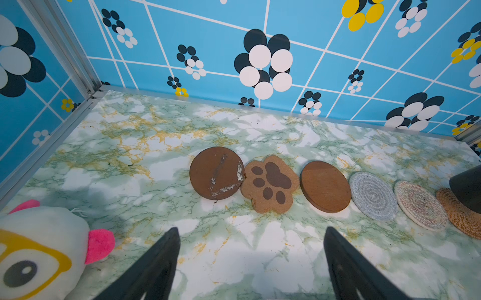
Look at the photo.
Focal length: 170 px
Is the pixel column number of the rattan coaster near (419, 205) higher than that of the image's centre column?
yes

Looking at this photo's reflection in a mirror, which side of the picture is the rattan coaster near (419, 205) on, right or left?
left

